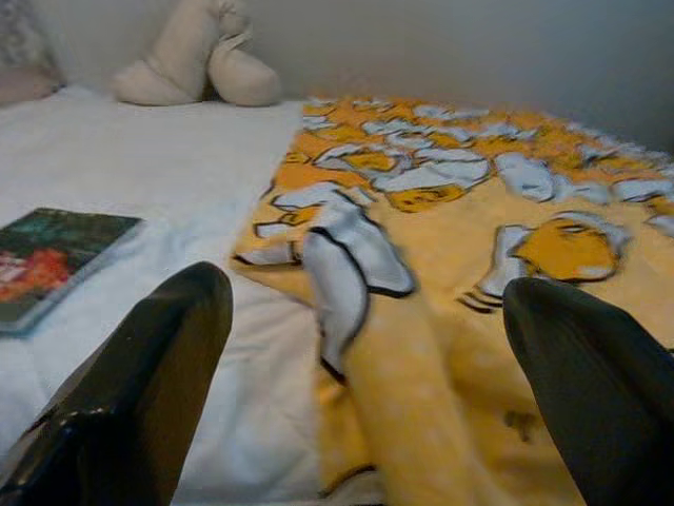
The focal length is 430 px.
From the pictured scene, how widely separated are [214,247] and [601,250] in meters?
0.440

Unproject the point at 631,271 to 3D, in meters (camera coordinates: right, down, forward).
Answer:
(0.315, 0.022, 0.452)

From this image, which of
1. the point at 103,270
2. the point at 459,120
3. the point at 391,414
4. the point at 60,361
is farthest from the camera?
the point at 459,120

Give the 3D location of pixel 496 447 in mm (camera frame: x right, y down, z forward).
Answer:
(111, 135, 294)

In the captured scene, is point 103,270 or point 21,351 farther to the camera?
point 103,270

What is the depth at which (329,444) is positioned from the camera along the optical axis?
0.312 metres

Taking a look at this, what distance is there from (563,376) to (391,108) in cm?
125.0

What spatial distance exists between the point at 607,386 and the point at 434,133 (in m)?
0.993

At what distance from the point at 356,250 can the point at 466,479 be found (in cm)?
16.1

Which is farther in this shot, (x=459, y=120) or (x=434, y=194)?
(x=459, y=120)

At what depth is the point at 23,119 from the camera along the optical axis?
0.980 meters

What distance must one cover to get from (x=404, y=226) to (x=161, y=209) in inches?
12.69

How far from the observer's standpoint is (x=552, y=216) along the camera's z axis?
558 mm

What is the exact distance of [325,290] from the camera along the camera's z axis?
0.302 metres

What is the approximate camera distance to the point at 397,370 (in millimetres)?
276

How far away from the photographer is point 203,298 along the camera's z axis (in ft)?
0.276

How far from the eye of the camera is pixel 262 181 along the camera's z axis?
688mm

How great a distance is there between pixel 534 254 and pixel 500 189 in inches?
8.74

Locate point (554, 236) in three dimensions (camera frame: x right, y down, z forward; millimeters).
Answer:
(258, -16, 501)

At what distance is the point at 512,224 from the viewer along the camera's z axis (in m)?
0.536

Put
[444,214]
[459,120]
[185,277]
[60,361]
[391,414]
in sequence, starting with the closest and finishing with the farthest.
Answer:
[185,277]
[391,414]
[60,361]
[444,214]
[459,120]

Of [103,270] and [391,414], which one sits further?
[103,270]

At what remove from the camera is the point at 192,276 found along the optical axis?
92 mm
